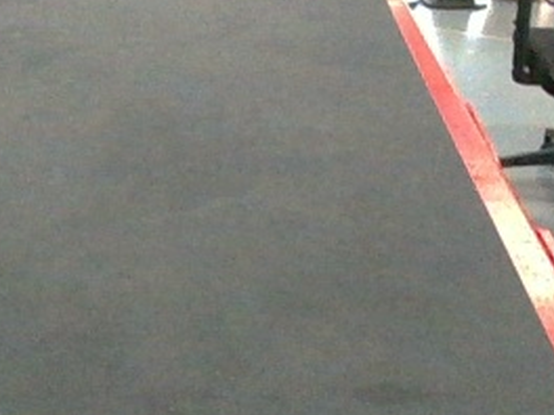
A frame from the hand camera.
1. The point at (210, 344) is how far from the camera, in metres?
0.490 m
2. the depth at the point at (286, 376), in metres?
0.465 m
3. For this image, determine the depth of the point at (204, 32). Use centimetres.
108.7 cm
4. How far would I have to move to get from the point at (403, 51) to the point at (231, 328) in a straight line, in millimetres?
615 mm
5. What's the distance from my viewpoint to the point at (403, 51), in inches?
40.7 in
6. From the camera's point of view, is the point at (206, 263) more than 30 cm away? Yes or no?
yes
